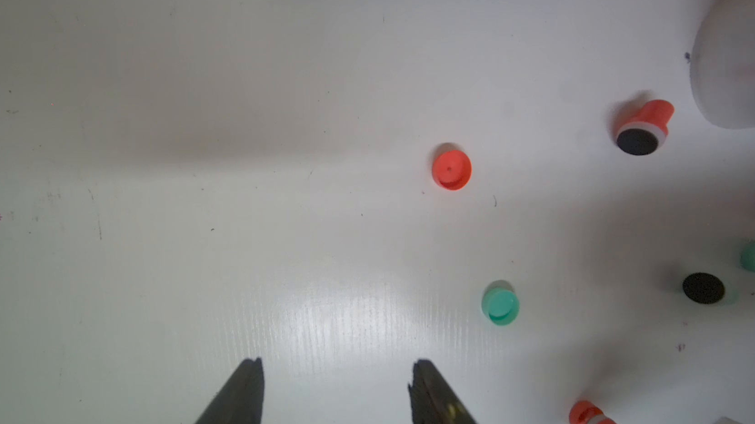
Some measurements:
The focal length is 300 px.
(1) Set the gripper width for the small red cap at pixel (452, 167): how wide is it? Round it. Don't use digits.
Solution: three centimetres
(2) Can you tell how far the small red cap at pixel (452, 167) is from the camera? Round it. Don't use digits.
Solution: twenty-two centimetres
